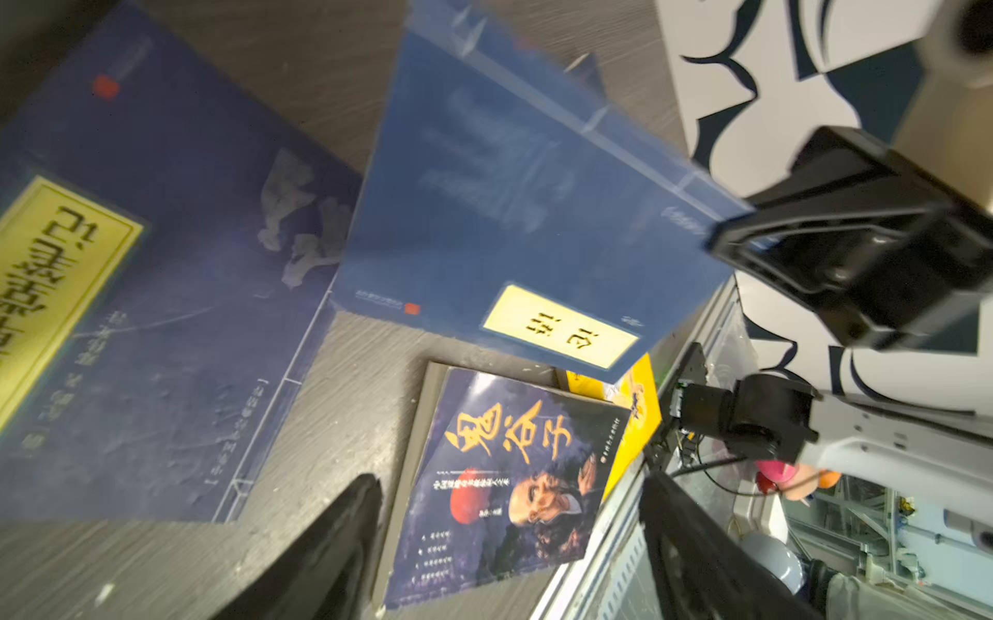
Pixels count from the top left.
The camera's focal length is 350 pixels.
Query: After turning the image 90 degrees clockwise, is the yellow cartoon book at (632, 392) above or below the outermost navy book at (177, 207)?
Result: below
Query: If the gripper traveled in a straight line from the camera to each object, which trip would be shorter, the yellow cartoon book at (632, 392) or the outermost navy book at (177, 207)?
Result: the outermost navy book
Query: Is the claim 'the outermost navy book at (177, 207) is nearer the camera than the yellow cartoon book at (632, 392)' true?
Result: yes
Query: If the picture were rotated 90 degrees to the left, would the yellow cartoon book at (632, 392) sit below or above the outermost navy book at (177, 207)?
Result: above
